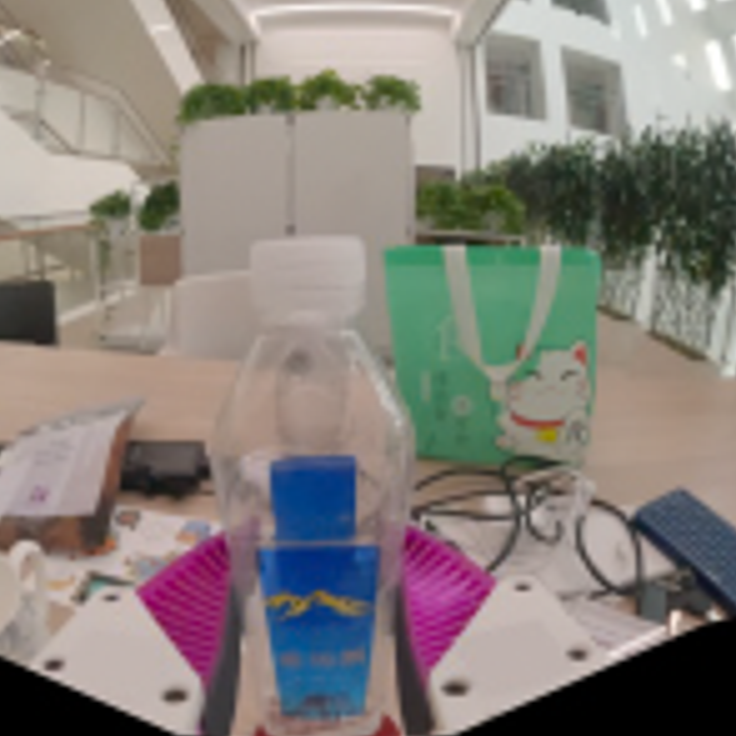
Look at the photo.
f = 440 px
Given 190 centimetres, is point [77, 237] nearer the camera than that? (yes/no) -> no
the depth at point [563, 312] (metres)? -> About 0.438 metres from the camera.
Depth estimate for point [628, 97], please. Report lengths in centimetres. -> Estimated at 400.4 centimetres.
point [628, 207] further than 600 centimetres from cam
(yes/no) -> no
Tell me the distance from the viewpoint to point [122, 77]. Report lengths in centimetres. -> Point [122, 77] sits about 413.8 centimetres away.
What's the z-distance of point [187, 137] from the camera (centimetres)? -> About 244.9 centimetres from the camera.
